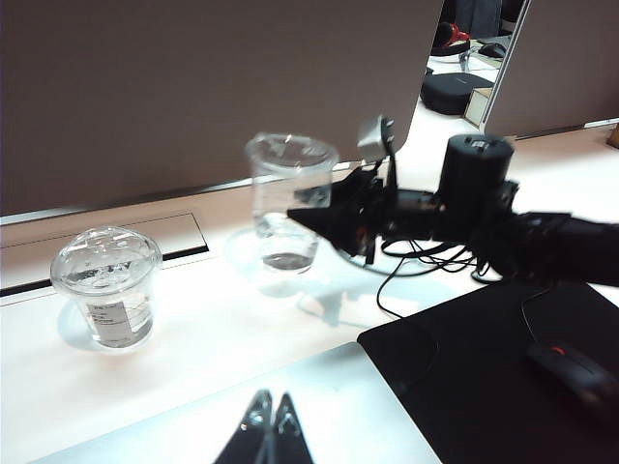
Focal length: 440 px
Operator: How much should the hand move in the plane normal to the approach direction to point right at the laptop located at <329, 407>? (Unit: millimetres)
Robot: right: 18 millimetres, down: 271 millimetres
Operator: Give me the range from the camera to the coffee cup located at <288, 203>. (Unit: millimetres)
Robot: approx. 454 millimetres
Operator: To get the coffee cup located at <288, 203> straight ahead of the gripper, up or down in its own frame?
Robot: down
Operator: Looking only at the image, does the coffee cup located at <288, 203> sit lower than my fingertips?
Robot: no
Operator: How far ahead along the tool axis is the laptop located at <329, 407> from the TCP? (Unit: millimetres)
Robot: approx. 224 millimetres
